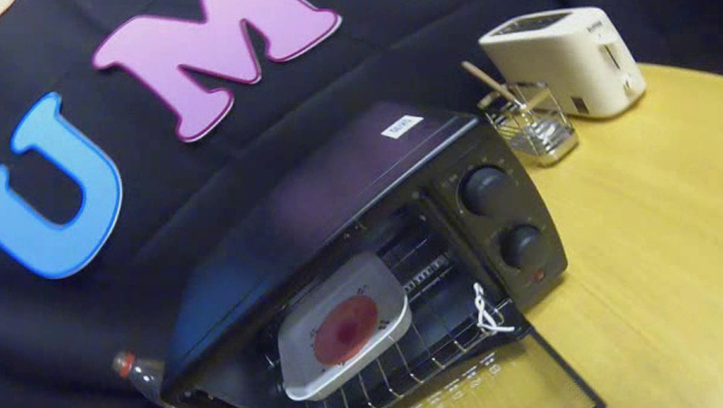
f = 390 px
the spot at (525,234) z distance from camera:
0.27 meters
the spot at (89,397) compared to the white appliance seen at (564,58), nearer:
the white appliance seen at (564,58)
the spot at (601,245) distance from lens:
0.32 meters
